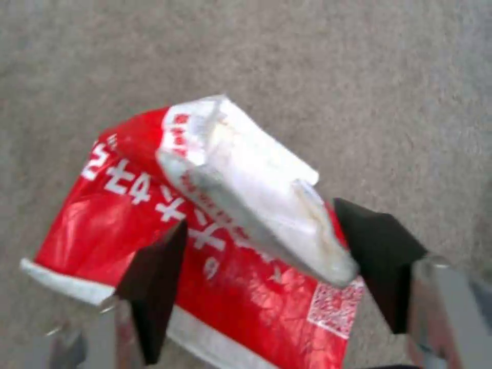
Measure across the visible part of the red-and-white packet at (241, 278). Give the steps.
Real size ≈ 14.0 cm
Edge pixels: (79, 177), (346, 344)
Size in pixels = √((346 - 79)² + (344 - 177)²) = 315 px
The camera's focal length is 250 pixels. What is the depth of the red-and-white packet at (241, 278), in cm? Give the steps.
Distance = focal length × real size / size in pixels = 250 × 14.0 / 315 = 11.1 cm
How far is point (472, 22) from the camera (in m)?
0.20
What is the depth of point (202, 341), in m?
0.11
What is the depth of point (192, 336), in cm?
11.2
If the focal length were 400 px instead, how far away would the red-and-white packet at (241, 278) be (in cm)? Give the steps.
Distance = focal length × real size / size in pixels = 400 × 14.0 / 315 = 17.8 cm
